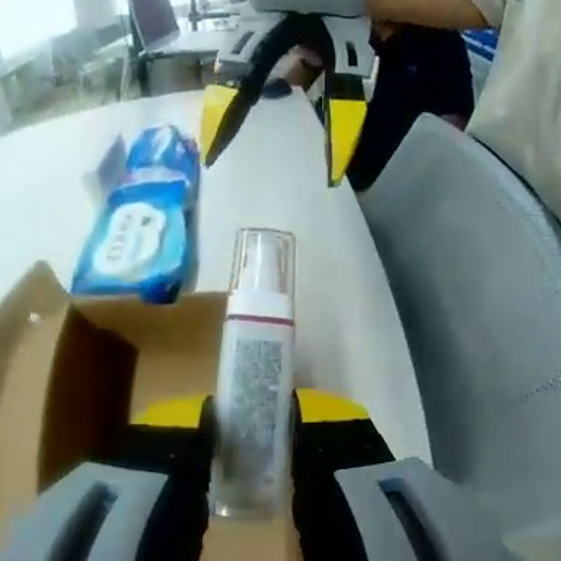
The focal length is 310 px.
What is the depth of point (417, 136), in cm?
31.1
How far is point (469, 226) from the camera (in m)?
0.252
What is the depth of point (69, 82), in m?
3.429
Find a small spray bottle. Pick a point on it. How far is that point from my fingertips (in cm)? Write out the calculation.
Where the fingertips would meet: at (245, 375), depth ≈ 12.4 cm
Small spray bottle: at (255, 372), depth ≈ 10.3 cm
Forward = object depth - fingertip depth = 10.3 - 12.4 = -2.1 cm
Right of the fingertips ≈ 0.4 cm
Down from the fingertips ≈ -1.0 cm
Total distance = sqrt(forward^2 + right^2 + down^2) = sqrt((-2.1)^2 + 0.4^2 + (-1.0)^2) = 2.4 cm
